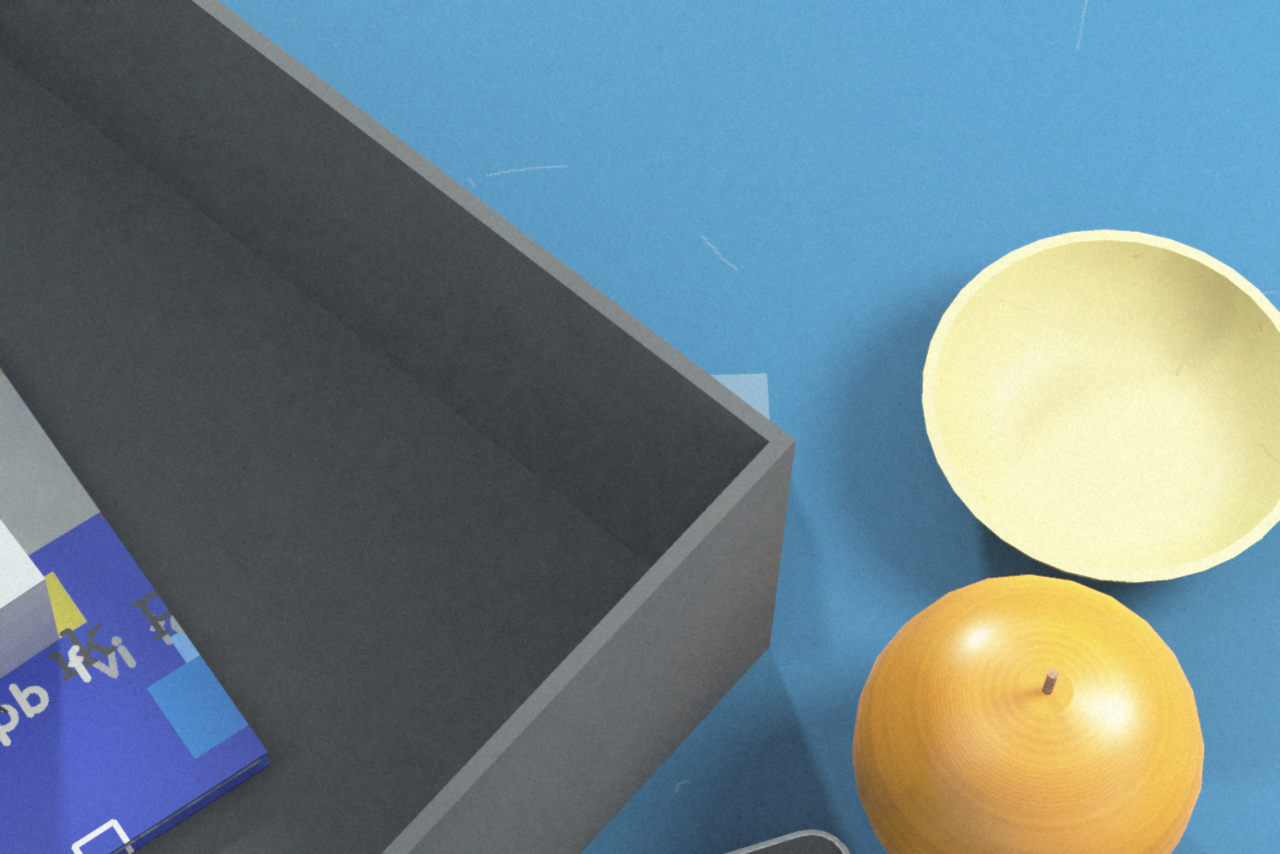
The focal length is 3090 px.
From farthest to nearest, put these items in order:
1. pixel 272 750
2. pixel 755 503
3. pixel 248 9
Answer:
pixel 248 9 → pixel 272 750 → pixel 755 503

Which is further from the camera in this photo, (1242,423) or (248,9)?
(248,9)

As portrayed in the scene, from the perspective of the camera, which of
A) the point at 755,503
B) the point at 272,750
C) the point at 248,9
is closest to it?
the point at 755,503

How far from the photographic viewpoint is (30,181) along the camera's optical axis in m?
0.854

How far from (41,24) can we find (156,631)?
171 mm

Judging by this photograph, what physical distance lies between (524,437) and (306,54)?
148 mm

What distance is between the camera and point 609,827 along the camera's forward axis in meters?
0.775

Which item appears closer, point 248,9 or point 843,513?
point 843,513

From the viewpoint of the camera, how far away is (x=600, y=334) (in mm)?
713

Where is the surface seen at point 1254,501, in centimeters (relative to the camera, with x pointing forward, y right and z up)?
(79.9, 15.9, -1.9)

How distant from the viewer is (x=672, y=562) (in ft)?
2.219

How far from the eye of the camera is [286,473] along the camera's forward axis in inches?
32.07

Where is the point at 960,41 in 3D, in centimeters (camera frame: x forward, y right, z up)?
(88.1, 9.2, 11.0)

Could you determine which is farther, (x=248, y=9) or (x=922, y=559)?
(x=248, y=9)

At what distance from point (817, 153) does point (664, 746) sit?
187 mm

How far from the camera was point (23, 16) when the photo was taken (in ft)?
2.743

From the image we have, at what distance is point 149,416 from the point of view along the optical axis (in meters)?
0.822

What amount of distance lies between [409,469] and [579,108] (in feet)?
0.403

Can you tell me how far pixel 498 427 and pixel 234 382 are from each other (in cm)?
7.5

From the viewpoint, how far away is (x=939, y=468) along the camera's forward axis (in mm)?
821

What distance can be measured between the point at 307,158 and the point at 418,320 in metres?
0.055

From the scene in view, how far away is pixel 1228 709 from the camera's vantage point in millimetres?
791

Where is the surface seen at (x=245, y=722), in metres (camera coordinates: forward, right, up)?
(0.773, -0.099, -0.074)
